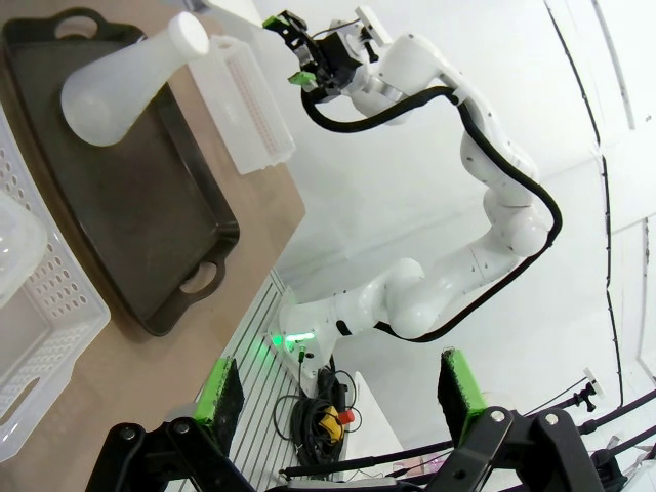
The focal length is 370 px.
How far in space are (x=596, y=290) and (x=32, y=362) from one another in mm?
2162

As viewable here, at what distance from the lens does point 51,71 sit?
30.9 cm

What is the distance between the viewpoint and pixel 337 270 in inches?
73.06

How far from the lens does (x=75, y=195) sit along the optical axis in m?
0.320

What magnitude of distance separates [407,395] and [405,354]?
296 millimetres

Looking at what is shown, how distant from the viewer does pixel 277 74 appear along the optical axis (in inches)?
57.47

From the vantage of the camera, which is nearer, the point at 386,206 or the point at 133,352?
the point at 133,352

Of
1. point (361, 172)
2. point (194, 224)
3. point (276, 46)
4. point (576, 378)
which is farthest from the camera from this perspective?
point (576, 378)

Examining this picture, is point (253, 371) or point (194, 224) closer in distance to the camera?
point (194, 224)

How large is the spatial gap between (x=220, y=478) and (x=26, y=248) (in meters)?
0.203

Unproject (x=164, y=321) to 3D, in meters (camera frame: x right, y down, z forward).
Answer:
(-0.177, 0.077, 0.374)

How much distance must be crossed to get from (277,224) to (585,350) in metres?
1.990

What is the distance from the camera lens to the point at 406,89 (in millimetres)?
584

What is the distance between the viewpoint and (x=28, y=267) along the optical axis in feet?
0.602

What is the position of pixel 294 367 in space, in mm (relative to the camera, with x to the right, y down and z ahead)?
(-87, 310, 955)

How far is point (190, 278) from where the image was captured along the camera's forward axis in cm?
46.9

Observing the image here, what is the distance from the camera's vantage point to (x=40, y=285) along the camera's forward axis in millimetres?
235

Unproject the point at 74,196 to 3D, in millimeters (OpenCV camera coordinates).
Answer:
(-260, -56, 319)

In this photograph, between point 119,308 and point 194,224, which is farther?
point 194,224

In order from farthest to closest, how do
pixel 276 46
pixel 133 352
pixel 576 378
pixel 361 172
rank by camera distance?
pixel 576 378 → pixel 361 172 → pixel 276 46 → pixel 133 352

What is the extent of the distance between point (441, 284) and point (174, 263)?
0.599m

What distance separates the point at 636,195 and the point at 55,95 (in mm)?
2115

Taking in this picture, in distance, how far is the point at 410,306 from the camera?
2.725ft
